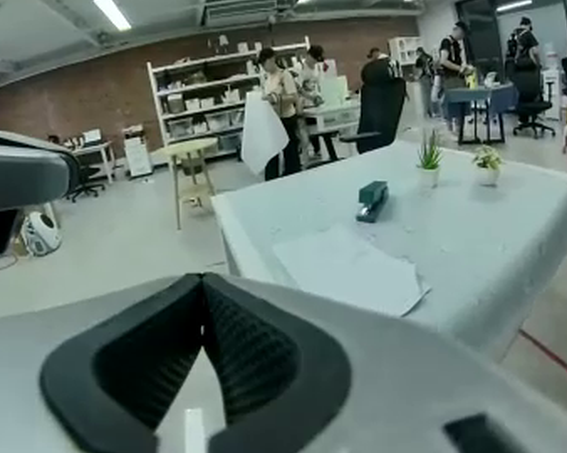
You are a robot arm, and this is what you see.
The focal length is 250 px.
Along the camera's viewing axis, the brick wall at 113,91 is 3.37m out.
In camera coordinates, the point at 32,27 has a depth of 1.62m.
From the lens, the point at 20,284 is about 1.35m away.
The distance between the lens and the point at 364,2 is 4.13m.
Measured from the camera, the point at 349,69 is 4.71m away.
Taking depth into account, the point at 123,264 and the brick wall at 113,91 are 3.66m apart.
